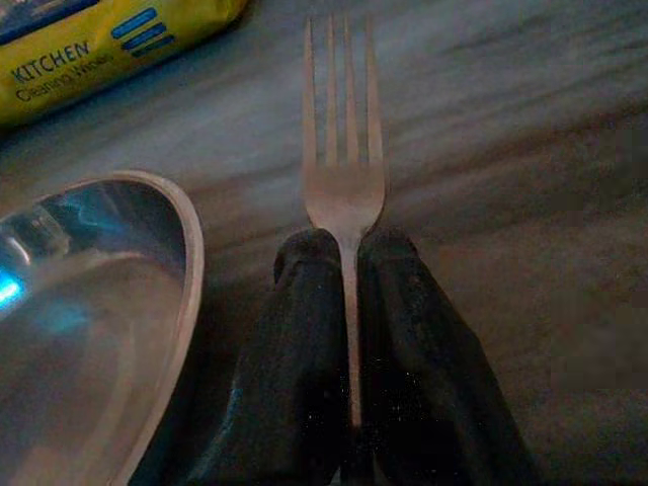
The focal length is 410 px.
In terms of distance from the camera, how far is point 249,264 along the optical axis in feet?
0.412

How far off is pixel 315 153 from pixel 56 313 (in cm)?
11.6

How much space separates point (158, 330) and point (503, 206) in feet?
0.361

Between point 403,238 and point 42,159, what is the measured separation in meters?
0.266

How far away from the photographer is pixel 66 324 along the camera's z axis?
0.503 ft

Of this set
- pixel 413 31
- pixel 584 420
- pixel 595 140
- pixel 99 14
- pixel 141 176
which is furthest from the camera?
pixel 99 14

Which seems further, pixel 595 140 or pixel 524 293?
pixel 595 140

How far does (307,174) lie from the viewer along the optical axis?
0.456 ft

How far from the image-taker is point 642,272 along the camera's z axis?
8.6cm

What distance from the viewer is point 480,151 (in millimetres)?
124

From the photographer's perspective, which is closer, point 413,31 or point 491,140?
point 491,140

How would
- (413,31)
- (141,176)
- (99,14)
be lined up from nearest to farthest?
(141,176)
(413,31)
(99,14)

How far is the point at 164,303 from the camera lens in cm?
13.9

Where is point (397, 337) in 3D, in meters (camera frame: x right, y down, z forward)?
(0.012, 0.015, 0.063)

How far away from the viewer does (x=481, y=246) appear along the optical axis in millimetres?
102

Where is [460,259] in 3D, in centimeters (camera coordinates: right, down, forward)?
(3.4, 0.6, 10.1)

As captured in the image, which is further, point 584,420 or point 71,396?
point 71,396

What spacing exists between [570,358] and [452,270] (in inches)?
1.20

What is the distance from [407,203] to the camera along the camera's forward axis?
11.9 centimetres

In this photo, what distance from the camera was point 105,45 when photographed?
0.261 meters

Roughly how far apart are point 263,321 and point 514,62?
0.437 feet

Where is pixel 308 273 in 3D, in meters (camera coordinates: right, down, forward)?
(-0.002, 0.007, 0.077)

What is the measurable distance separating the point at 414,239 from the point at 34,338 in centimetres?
14.5
